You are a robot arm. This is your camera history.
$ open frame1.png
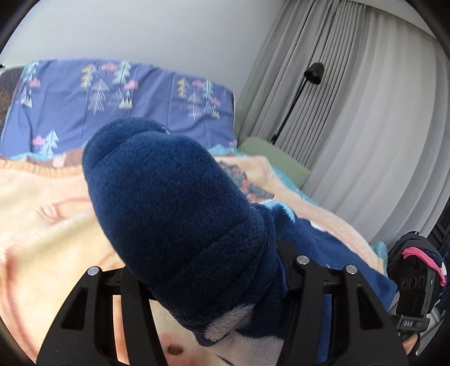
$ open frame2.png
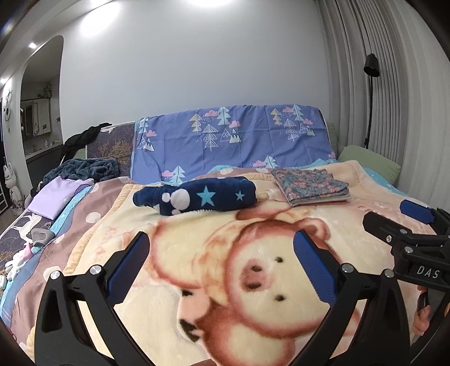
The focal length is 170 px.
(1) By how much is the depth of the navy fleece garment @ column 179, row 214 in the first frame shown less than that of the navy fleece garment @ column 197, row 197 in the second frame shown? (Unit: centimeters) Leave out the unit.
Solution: 44.3
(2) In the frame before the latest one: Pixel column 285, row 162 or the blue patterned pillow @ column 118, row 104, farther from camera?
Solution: pixel column 285, row 162
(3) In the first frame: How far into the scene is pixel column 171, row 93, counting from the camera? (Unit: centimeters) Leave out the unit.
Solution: 89.8
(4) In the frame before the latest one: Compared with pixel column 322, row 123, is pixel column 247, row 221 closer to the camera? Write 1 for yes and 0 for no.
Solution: 1
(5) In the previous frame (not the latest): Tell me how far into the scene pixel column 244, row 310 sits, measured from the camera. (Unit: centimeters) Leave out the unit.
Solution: 6.2
